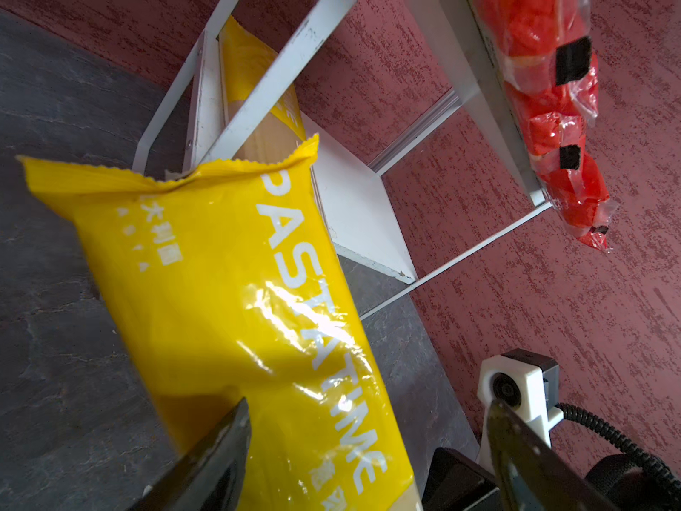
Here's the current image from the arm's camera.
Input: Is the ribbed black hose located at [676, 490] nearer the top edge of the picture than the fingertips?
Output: no
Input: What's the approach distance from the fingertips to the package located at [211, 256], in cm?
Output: roughly 1.6 centimeters
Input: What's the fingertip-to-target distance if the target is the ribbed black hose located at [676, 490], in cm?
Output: roughly 23.0 centimeters
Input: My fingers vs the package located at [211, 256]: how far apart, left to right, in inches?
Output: left 1.9 inches
